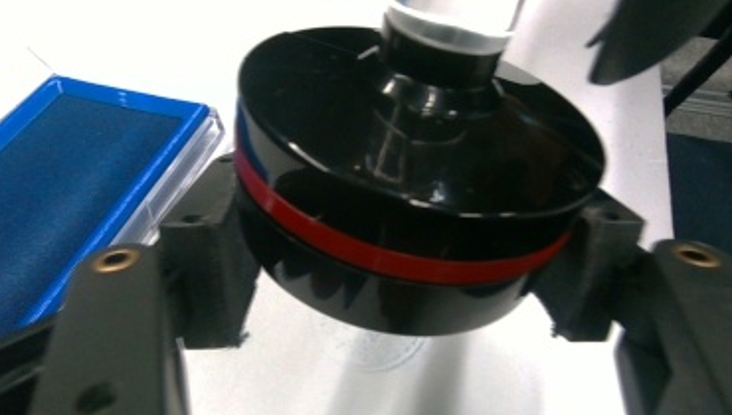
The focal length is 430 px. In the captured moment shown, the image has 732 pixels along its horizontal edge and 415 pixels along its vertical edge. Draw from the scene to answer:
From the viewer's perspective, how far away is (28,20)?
258mm

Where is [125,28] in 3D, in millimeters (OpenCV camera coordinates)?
(-140, -104, 246)

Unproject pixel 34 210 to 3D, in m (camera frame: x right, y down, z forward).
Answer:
(-0.120, 0.001, 0.153)

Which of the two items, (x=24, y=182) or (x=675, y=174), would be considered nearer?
(x=24, y=182)

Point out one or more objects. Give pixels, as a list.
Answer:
- red band (376, 257)

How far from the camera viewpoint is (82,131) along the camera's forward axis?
0.576 ft

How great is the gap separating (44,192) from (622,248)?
18.5 cm

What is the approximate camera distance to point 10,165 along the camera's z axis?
166 mm

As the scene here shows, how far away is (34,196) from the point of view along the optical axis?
0.514 ft

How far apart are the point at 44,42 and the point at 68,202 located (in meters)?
0.151

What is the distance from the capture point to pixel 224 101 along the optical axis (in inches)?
7.95

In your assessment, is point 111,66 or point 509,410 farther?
point 111,66

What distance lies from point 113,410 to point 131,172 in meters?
0.148

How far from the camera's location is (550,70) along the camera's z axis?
201mm

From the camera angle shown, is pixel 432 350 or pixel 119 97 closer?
pixel 432 350

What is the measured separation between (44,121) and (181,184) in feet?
0.232

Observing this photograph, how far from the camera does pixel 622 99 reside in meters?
0.186

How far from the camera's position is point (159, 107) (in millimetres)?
180
